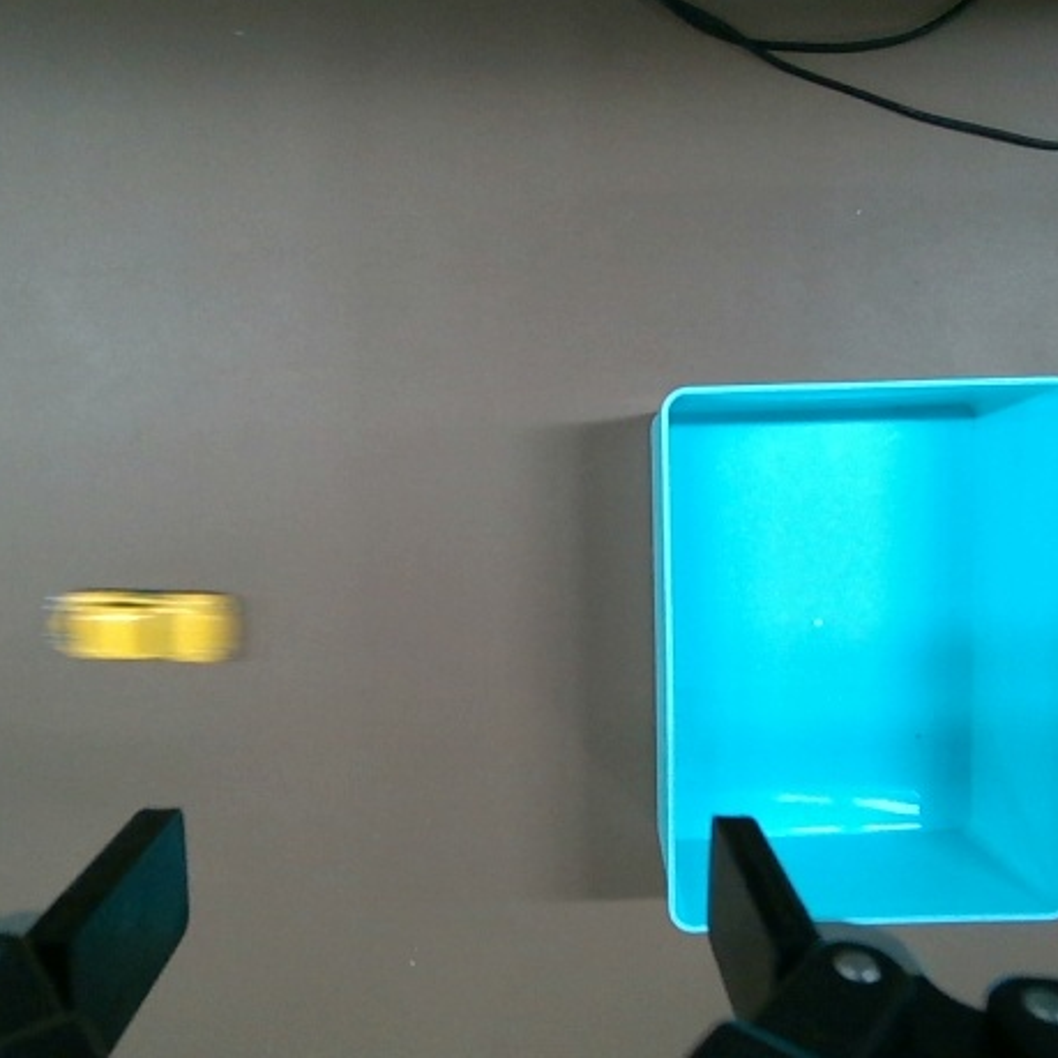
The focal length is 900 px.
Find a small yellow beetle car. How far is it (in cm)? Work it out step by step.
Position in the image: (164, 625)
Endpoints: (46, 621), (239, 629)
Apparent span = √((239 - 46)² + (629 - 621)²) = 193 px
Real span ≈ 13.5 cm
Distance from the camera = focal length × real span / apparent span = 900 × 13.5 / 193 = 63.0 cm
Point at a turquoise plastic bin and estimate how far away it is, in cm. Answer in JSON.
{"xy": [870, 540], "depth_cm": 61.5}
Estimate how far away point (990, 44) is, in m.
0.592
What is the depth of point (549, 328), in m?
0.604
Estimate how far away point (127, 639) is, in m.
0.617
